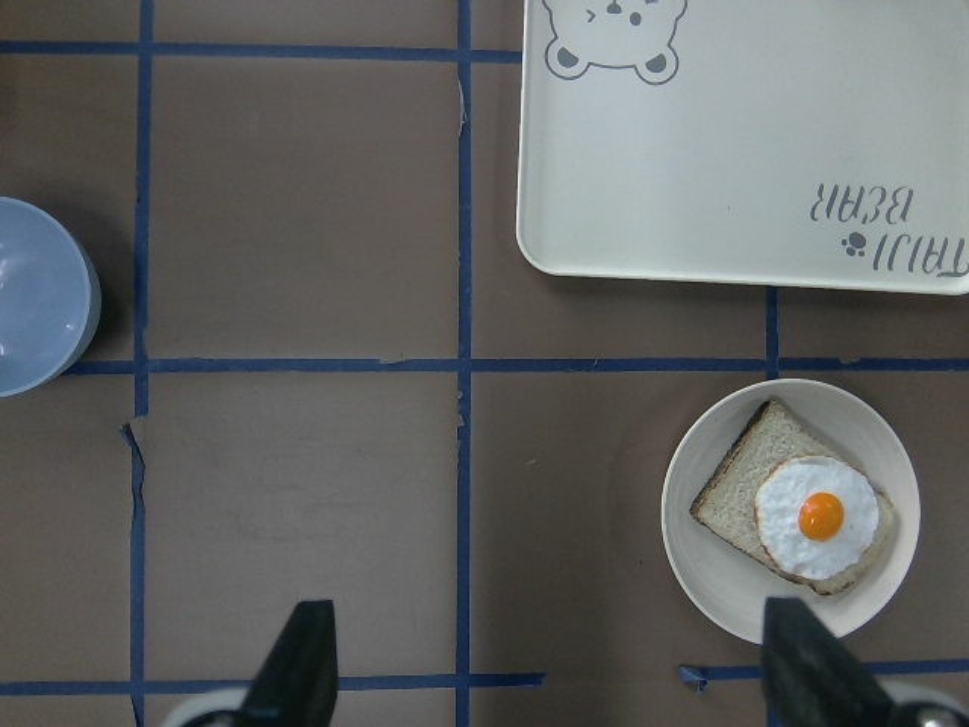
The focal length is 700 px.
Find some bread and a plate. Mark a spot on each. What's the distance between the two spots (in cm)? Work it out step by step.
Bread: at (772, 438), depth ≈ 52.5 cm
Plate: at (729, 586), depth ≈ 53.1 cm
Gap across the image ≈ 11.7 cm
Depth gap = 53.1 - 52.5 = 0.6 cm
Distance = sqrt(gap across the image^2 + depth gap^2) = sqrt(11.7^2 + 0.6^2) = 11.7 cm
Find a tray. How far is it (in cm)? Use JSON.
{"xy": [772, 143], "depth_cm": 54.9}
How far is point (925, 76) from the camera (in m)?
0.56
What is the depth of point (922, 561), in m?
0.55
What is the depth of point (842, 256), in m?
0.55
